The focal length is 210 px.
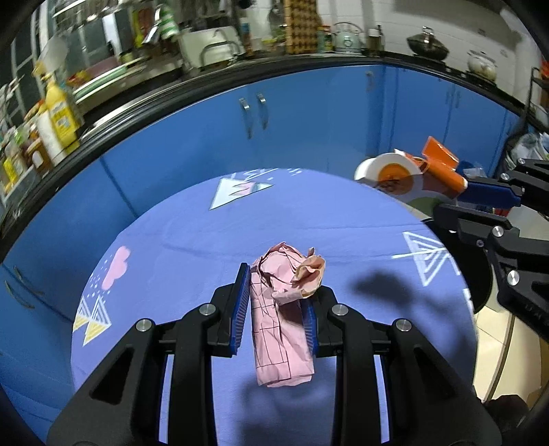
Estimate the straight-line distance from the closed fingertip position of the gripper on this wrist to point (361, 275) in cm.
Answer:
14.4

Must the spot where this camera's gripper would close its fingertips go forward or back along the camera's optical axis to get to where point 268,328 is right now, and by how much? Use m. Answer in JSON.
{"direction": "back", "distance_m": 0.031}

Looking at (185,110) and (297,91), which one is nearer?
(185,110)

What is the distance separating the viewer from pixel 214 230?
30.7 centimetres

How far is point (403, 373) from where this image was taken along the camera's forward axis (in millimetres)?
43

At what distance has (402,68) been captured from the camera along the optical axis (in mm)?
838

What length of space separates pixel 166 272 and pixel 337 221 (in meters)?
0.251

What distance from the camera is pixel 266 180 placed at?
37.8cm

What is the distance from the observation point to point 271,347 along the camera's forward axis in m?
0.093

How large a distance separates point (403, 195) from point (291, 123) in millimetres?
587

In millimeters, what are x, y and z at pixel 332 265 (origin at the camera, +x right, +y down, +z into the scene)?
(70, 53, 243)

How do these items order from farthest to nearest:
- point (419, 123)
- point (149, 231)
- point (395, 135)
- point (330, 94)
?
point (395, 135), point (419, 123), point (330, 94), point (149, 231)

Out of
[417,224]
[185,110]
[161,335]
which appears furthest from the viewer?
[185,110]

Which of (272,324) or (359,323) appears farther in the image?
(272,324)

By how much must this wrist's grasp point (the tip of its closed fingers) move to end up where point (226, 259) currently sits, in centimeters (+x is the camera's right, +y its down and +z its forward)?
(-6.1, 1.5, 13.8)

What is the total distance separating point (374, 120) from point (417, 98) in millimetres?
342

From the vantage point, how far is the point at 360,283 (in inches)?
8.67

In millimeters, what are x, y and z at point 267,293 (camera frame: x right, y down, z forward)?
(-4, 38, 108)

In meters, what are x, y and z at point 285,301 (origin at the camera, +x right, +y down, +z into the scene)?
(0.005, 0.035, 0.087)

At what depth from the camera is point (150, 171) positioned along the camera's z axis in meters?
0.380

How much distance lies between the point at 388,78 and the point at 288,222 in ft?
4.290

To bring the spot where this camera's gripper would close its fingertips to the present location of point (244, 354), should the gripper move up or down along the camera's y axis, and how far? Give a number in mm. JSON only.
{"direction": "down", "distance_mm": 99}

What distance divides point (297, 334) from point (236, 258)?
18.0 cm

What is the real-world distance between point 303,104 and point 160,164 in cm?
48.0

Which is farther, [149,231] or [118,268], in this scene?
[149,231]

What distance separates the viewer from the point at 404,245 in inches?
9.60

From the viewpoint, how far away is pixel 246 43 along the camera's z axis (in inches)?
30.35
